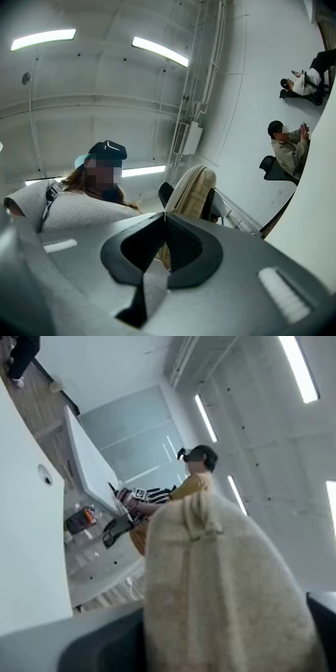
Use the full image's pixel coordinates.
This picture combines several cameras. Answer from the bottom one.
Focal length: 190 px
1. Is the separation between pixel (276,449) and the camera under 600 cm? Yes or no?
yes
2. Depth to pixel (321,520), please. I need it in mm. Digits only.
2928
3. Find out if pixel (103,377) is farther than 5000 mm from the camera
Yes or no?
no
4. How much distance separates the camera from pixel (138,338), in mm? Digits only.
2920
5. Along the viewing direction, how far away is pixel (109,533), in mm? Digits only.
1629
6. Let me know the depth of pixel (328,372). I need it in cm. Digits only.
156.0
